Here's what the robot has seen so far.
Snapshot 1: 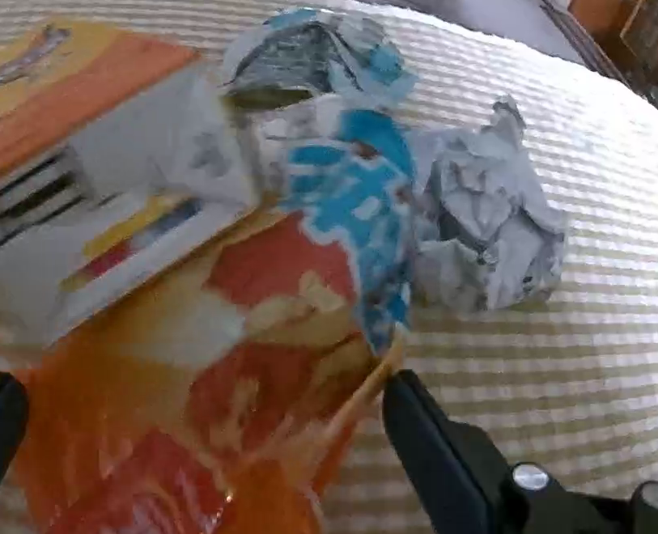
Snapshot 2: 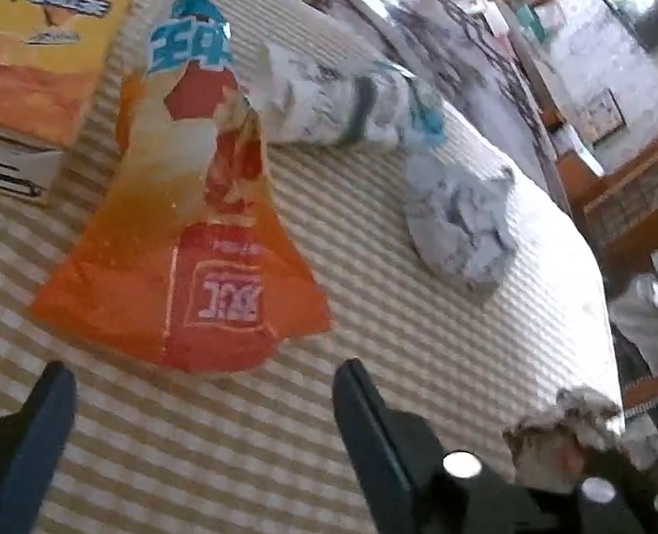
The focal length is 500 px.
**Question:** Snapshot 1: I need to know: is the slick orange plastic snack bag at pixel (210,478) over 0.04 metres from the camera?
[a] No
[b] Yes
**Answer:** b

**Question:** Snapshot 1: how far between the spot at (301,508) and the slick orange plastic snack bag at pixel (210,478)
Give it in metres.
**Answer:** 0.020 metres.

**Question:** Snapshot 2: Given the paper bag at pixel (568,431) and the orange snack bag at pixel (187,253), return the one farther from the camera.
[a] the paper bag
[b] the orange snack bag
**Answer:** a

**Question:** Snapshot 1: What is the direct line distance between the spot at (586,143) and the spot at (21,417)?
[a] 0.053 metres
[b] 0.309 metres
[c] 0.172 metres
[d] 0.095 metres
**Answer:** b

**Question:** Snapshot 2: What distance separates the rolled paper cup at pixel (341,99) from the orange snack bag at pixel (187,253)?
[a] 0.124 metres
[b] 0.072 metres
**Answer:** a

